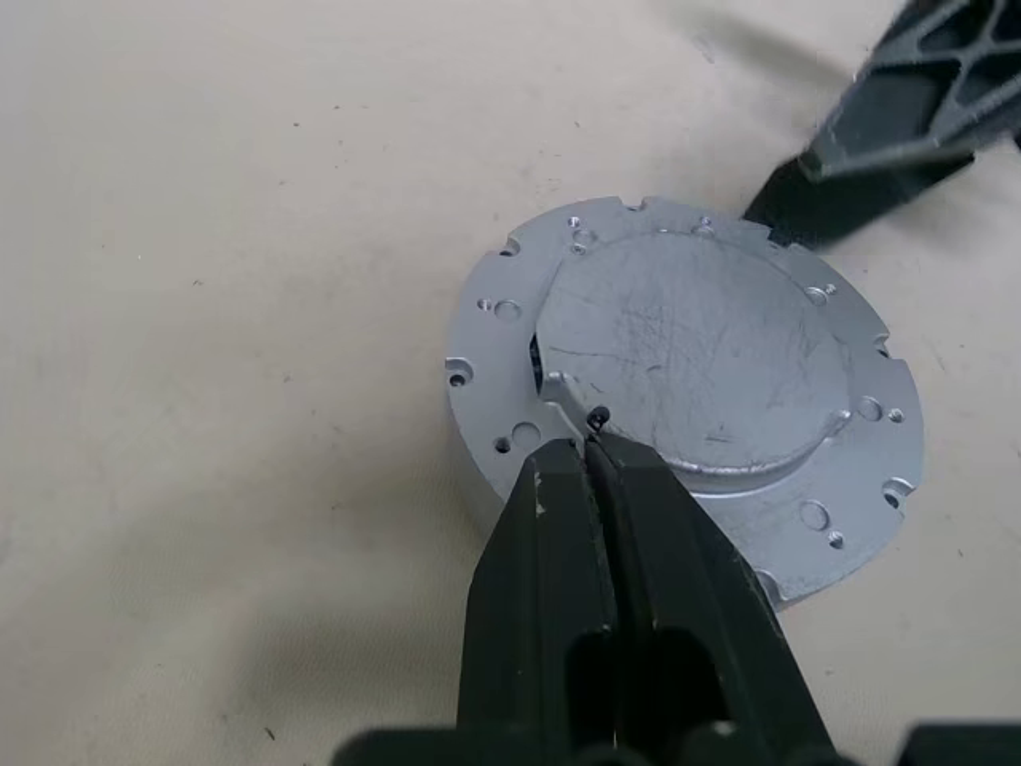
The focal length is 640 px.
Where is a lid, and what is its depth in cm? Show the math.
Position in the image: (704, 353)
Edges: (461, 293), (921, 479)
Size in the image = √((921 - 461)² + (479 - 293)²) = 496 px
Real size ≈ 9.1 cm
Depth = focal length × real size / size in the image = 640 × 9.1 / 496 = 11.7 cm
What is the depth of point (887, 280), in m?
0.18
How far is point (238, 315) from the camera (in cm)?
14.2
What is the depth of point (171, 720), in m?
0.10
